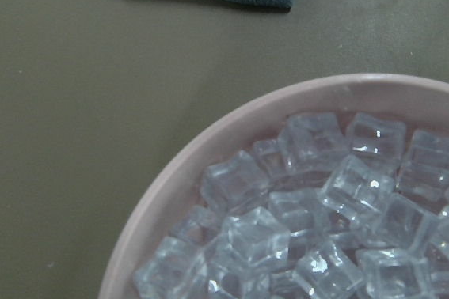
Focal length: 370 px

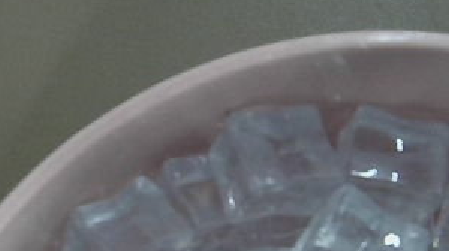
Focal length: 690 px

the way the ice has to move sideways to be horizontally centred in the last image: left.
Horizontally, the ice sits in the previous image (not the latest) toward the right.
